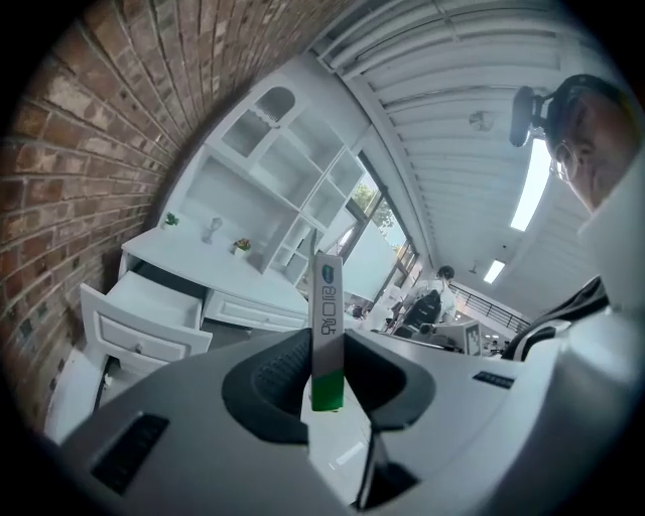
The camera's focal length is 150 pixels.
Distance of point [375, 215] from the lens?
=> About 7.9 ft.
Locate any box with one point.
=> [325, 320]
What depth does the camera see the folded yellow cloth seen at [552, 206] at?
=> I don't see the folded yellow cloth anywhere in the frame.
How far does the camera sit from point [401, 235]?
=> 10.4 ft, roughly.
